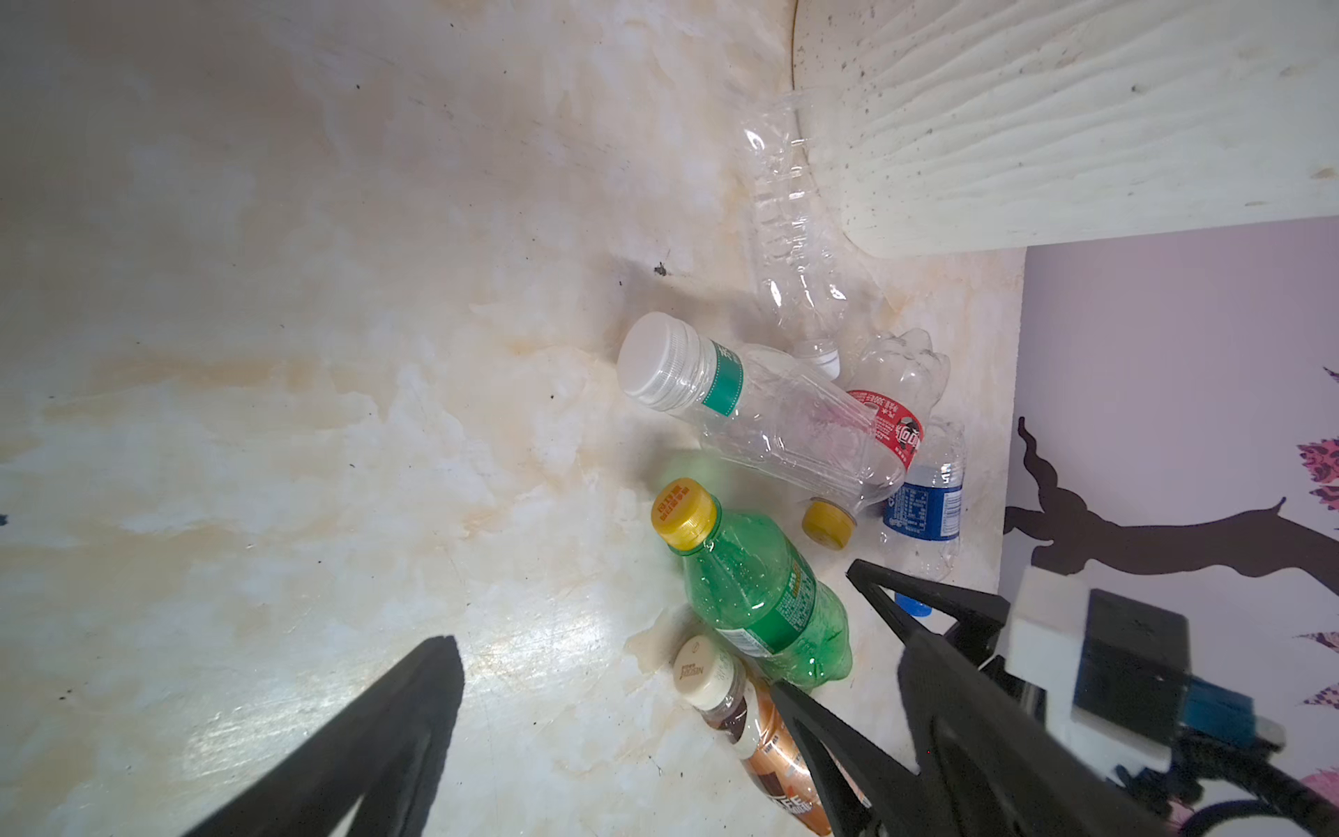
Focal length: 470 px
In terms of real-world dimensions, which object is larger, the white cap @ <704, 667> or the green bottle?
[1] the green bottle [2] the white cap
[1]
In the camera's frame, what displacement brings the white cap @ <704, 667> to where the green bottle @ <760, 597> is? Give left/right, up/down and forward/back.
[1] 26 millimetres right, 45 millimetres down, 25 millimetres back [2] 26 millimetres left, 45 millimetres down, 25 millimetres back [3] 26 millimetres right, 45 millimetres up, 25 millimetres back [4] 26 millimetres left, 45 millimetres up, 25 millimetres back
[3]
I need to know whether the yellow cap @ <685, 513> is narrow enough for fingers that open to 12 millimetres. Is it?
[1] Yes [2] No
[2]
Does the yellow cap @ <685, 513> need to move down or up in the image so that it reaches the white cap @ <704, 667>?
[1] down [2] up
[1]
